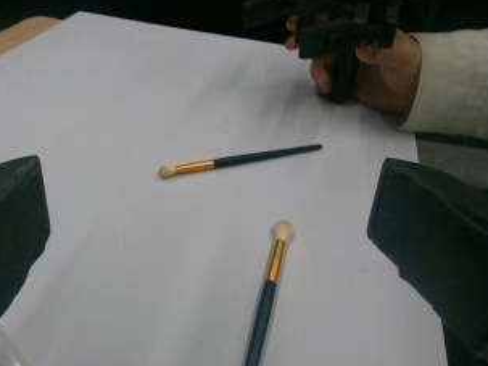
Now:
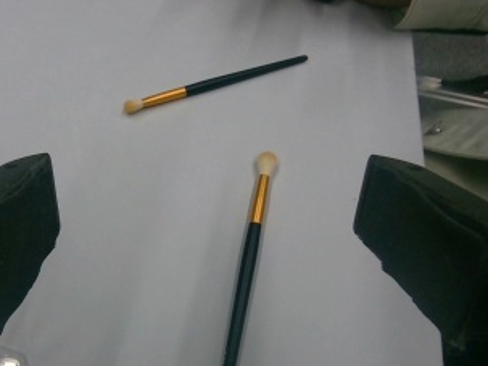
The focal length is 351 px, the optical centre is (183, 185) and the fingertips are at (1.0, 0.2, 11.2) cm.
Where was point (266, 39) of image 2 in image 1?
[287, 128]
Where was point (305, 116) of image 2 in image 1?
[319, 194]
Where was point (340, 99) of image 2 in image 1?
[352, 183]
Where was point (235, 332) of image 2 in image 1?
out of view
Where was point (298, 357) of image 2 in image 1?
out of view
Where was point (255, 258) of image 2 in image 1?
[269, 313]
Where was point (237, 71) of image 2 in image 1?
[261, 151]
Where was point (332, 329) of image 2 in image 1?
out of view
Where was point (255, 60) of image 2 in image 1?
[277, 144]
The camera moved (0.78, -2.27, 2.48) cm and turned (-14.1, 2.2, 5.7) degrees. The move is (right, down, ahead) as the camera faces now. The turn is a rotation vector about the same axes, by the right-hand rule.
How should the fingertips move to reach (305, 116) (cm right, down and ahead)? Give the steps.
Same point in image 1: (319, 194)
Lens distortion: small
Corrected for the turn = (319, 194) rotated by (14.1, -2.2, -5.7) degrees = (303, 94)
Shift in y = 94 - 116 = -22 px
Pixels from centre = 94 - 185 = -91 px
Depth = (focal length * move down - pixels from centre * move ahead) / shift = (351 * (-2.27) - (-91) * 2.48) / (-22) = (-796.77 - (-225.68)) / (-22) = -571.09 / (-22) = 26.0 cm
Right of the camera = (x - centre x) * depth / focal length = (305 - 183) * 26.0 / 351 = 9.0 cm
Down from the camera = (y - centre y) * depth / focal length = (116 - 185) * 26.0 / 351 = -5.1 cm
Offset = (right, down, depth) - fingertips = (9.0, -5.1, 26.0) - (1.0, 0.2, 11.2) = (8.0, -5.3, 14.8) cm
Between the fingers? no
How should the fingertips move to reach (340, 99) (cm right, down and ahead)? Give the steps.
Same point in image 1: (352, 183)
Lens distortion: small
Corrected for the turn = (352, 183) rotated by (14.1, -2.2, -5.7) degrees = (336, 79)
Shift in y = 79 - 99 = -20 px
Pixels from centre = 79 - 185 = -106 px
Depth = (focal length * move down - pixels from centre * move ahead) / shift = (351 * (-2.27) - (-106) * 2.48) / (-20) = (-796.77 - (-262.88)) / (-20) = -533.89 / (-20) = 26.7 cm
Right of the camera = (x - centre x) * depth / focal length = (340 - 183) * 26.7 / 351 = 11.9 cm
Down from the camera = (y - centre y) * depth / focal length = (99 - 185) * 26.7 / 351 = -6.5 cm
Offset = (right, down, depth) - fingertips = (11.9, -6.5, 26.7) - (1.0, 0.2, 11.2) = (10.9, -6.7, 15.5) cm
Between the fingers? no
